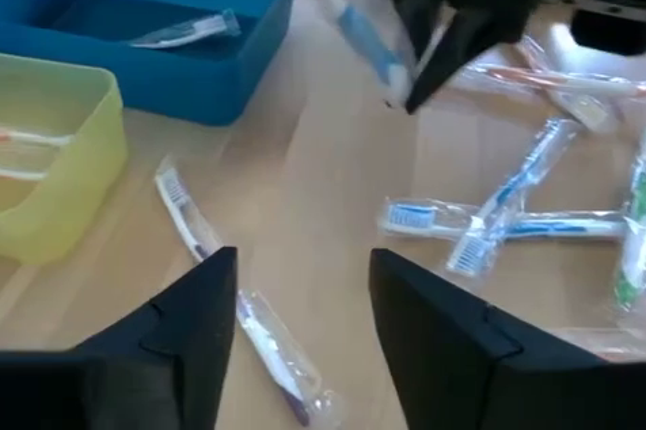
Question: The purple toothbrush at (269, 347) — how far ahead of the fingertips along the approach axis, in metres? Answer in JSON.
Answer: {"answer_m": 0.094}

